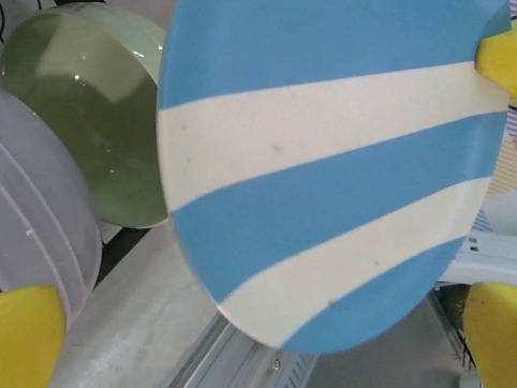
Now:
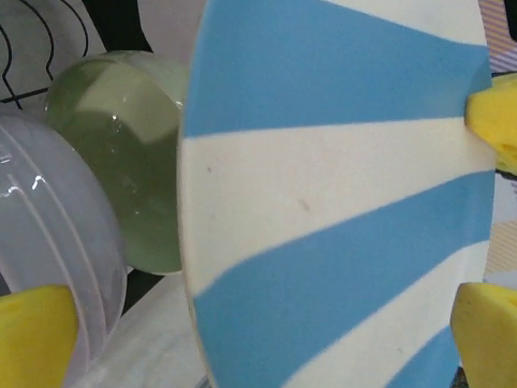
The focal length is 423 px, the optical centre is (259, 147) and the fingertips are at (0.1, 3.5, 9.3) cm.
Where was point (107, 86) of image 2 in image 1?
[64, 44]
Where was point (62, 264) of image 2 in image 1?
[28, 224]
